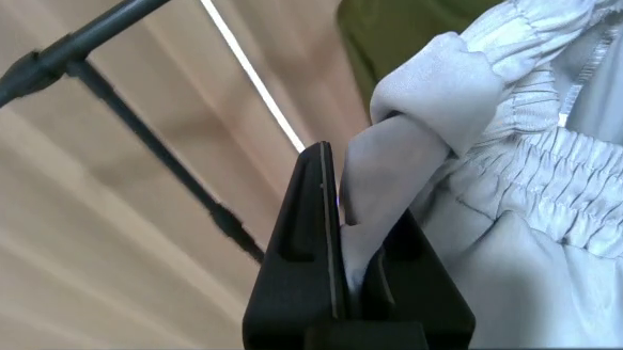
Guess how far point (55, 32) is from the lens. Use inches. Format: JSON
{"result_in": 20.8}
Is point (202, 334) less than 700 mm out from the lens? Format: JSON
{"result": false}
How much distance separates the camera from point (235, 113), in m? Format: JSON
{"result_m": 0.675}
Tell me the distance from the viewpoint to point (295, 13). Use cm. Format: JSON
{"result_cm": 59.1}
